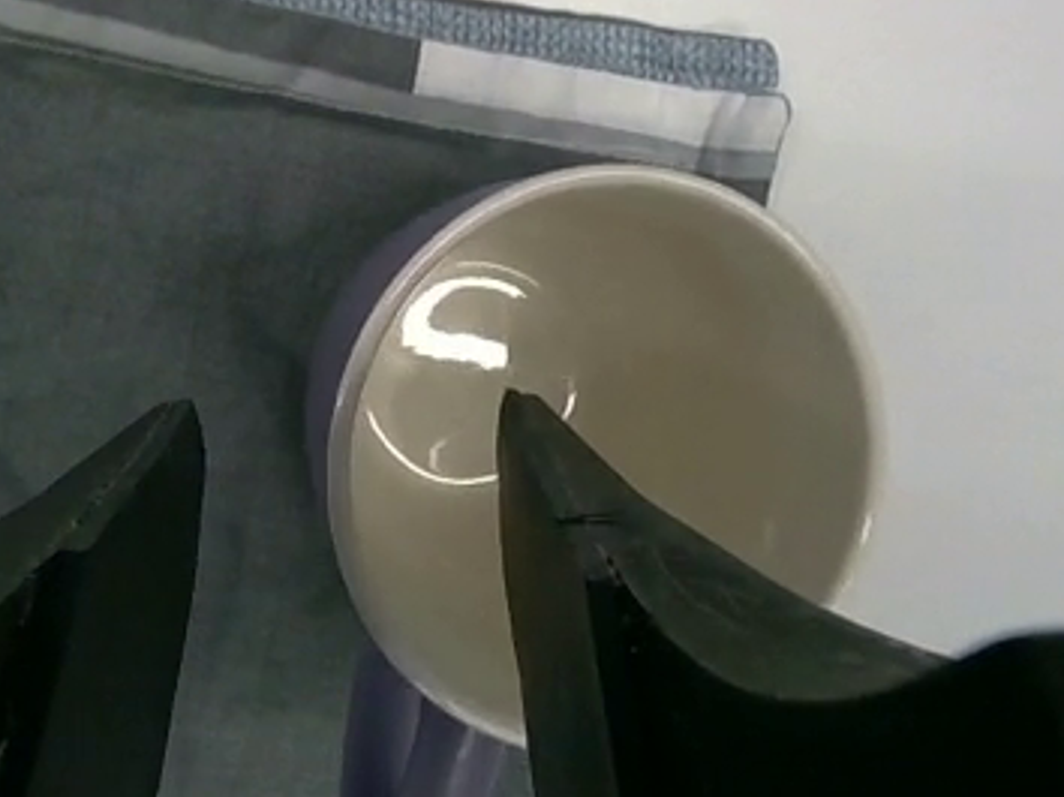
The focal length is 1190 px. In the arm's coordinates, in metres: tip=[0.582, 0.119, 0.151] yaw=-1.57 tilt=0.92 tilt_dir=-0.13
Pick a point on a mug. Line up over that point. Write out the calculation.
Mug: at (641, 299)
Spot straight below the gripper: (279, 373)
Offset right in the image ~ 0.064 m
Offset up in the image ~ 0.015 m
Image right, in the arm's axes = (cos(yaw), sin(yaw)) = (cos(-1.57), sin(-1.57)) = (0.001, -1.000)
Image up, in the arm's axes = (-sin(yaw), cos(yaw)) = (1.000, 0.001)
Move = offset right * image right + offset up * image up = 0.064 * (0.001, -1.000) + 0.015 * (1.000, 0.001) = (0.015, -0.064) m
Target = tip + move = (0.582, 0.119) + (0.015, -0.064) = (0.597, 0.055) m
Length of the move = sqrt(0.015**2 + (-0.064)**2) = 0.066 m
Lined up already (within 0.02 m)? 0.066 >= 0.02, so no
